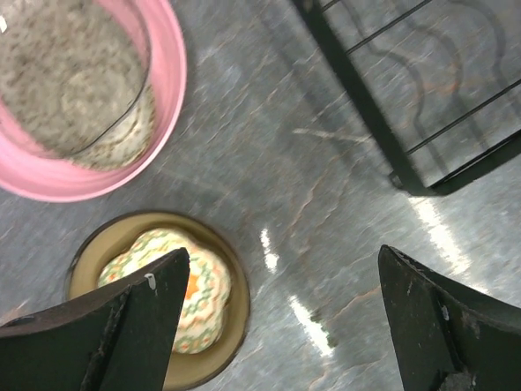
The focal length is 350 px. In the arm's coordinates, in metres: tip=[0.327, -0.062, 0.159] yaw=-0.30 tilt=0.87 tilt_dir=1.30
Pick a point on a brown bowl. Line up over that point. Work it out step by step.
Brown bowl: at (189, 371)
Going straight down, the gripper lands at: (291, 233)
Gap right in the picture ≈ -0.072 m
Gap up in the picture ≈ -0.095 m
Picture right, in the arm's axes = (cos(yaw), sin(yaw)) = (cos(-0.30), sin(-0.30)) = (0.955, -0.296)
Picture up, in the arm's axes = (-sin(yaw), cos(yaw)) = (0.296, 0.955)
Move = gap right × picture right + gap up × picture up = -0.072 × (0.955, -0.296) + (-0.095) × (0.296, 0.955) = (-0.097, -0.069) m
Target = tip + move = (0.327, -0.062) + (-0.097, -0.069) = (0.230, -0.131) m
Distance to move = √((-0.097)² + (-0.069)²) = 0.119 m
Lined up before the move (within 0.02 m)? 0.119 ≥ 0.02, so no
